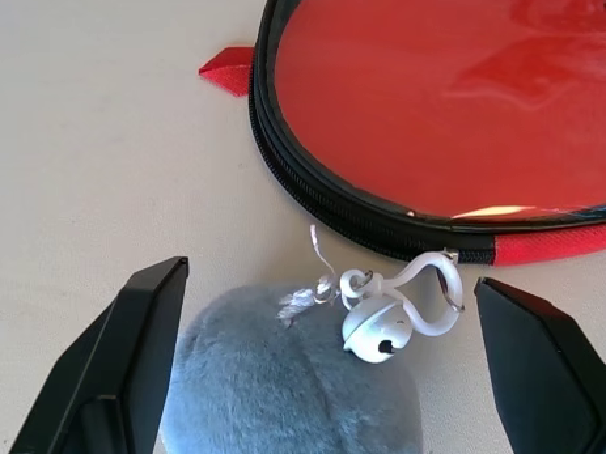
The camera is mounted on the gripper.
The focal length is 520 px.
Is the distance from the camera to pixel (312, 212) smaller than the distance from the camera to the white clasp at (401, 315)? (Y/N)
N
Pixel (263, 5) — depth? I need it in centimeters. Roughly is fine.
25
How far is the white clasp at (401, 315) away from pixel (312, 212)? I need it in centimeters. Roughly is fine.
7
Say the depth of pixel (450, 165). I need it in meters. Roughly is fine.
0.20
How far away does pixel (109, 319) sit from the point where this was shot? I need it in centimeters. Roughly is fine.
9
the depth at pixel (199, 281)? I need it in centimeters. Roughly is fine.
21
